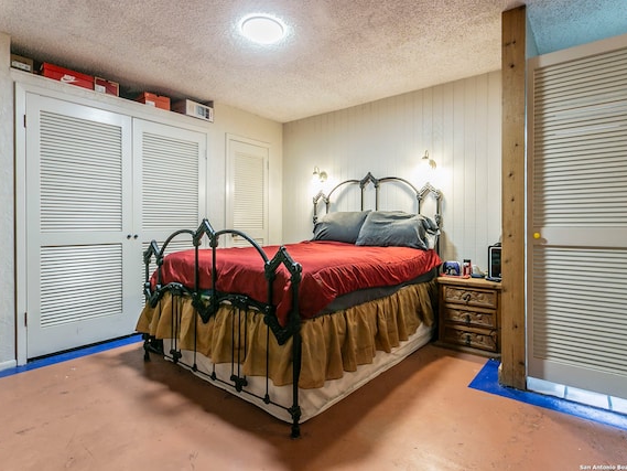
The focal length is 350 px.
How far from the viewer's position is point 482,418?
1.95 metres

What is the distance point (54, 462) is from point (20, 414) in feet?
2.12

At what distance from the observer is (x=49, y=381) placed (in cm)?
248

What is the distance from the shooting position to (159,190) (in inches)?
147

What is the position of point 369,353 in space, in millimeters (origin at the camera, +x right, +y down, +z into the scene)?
(349, 731, 2164)

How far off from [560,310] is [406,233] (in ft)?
4.57

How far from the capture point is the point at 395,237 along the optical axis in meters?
3.34

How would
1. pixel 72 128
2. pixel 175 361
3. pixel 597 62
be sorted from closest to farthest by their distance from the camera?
pixel 597 62
pixel 175 361
pixel 72 128

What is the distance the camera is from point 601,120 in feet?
6.81

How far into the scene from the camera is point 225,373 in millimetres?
2300

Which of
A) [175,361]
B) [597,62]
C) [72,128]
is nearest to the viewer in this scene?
[597,62]

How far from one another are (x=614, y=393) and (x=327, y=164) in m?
3.48

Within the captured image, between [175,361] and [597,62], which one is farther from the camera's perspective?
[175,361]

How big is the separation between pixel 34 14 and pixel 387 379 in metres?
3.48

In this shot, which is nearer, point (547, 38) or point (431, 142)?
point (547, 38)

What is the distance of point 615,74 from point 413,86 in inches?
72.1

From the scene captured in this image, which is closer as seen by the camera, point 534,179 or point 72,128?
point 534,179

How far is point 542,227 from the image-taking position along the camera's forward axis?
2.27 metres

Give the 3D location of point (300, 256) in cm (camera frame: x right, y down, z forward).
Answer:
(-9, 15, 254)

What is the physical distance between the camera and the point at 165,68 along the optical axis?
3253 millimetres

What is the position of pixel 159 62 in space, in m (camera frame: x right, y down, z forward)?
(-1.35, -1.52, 3.11)

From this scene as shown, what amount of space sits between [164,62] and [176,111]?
881 mm

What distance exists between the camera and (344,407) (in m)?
2.09
